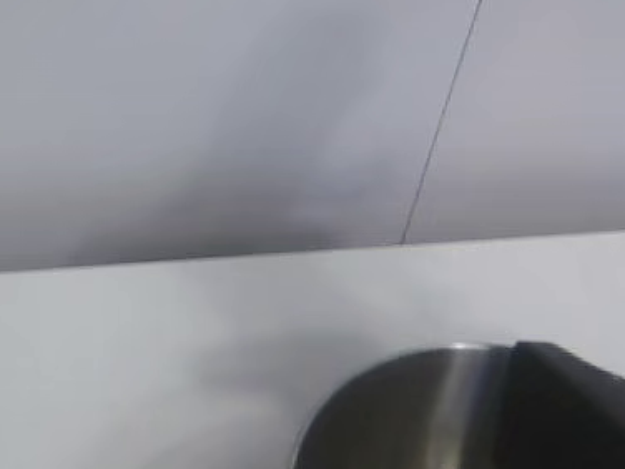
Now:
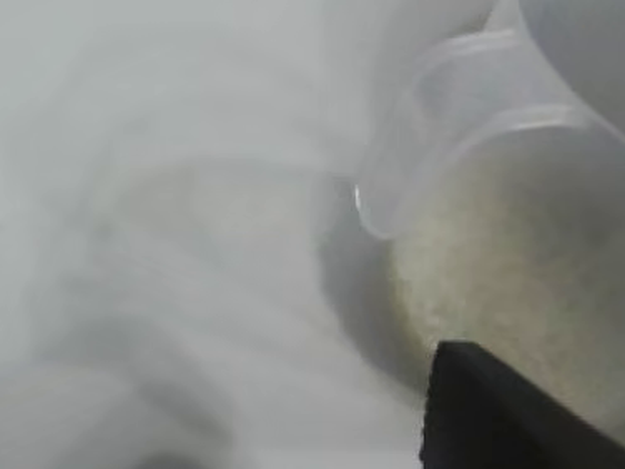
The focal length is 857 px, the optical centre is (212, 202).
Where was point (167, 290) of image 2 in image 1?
out of view
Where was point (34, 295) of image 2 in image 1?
out of view
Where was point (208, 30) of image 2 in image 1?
out of view
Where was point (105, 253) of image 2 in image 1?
out of view
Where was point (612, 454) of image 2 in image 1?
on the gripper
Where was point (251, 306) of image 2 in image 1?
out of view
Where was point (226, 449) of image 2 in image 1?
out of view
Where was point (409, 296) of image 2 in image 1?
out of view
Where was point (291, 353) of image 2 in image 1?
out of view
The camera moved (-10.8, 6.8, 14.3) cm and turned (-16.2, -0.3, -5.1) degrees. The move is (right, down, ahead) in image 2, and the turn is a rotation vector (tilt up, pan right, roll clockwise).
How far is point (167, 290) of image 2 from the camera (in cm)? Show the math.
Match in image 1: out of view, so can't triangulate
Estimated depth ~ 18.5 cm
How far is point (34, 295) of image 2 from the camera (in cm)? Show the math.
Match in image 1: out of view, so can't triangulate
Estimated depth ~ 17.8 cm
